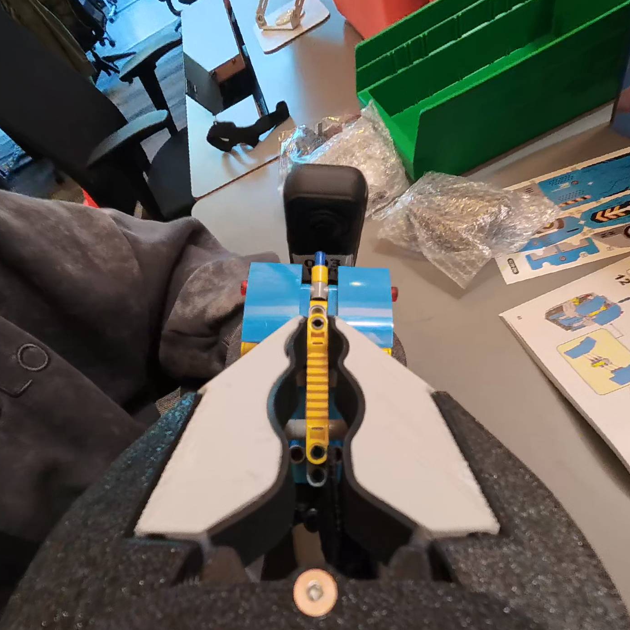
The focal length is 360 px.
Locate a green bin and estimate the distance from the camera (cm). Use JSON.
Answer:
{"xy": [497, 79], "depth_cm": 38.6}

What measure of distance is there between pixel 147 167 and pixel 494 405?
144.8 cm

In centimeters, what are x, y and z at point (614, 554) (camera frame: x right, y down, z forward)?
(19.6, 15.7, 21.6)

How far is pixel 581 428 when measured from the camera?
265 mm

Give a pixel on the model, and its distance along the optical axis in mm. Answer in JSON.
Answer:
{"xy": [271, 296], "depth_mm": 162}

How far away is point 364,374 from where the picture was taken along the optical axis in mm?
100

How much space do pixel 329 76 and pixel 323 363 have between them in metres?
0.763

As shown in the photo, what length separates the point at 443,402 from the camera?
8.9 centimetres

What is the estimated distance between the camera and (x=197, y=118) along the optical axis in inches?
34.26

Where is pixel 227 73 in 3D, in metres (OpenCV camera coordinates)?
(-0.217, -0.595, 1.012)

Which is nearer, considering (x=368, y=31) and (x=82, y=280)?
(x=82, y=280)

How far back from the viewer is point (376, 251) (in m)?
0.449

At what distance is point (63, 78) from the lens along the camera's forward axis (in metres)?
1.199

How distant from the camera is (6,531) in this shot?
0.751 ft

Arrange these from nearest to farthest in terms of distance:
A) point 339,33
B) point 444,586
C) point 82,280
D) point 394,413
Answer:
1. point 444,586
2. point 394,413
3. point 82,280
4. point 339,33

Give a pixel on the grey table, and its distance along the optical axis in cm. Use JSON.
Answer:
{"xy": [473, 371], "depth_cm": 32.0}

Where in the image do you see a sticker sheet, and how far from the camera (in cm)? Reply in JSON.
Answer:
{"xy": [605, 216], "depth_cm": 36.5}

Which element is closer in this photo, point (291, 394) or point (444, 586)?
point (444, 586)

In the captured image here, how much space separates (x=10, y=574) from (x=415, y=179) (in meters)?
0.512

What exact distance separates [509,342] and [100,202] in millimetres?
1143

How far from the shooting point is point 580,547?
0.182 ft
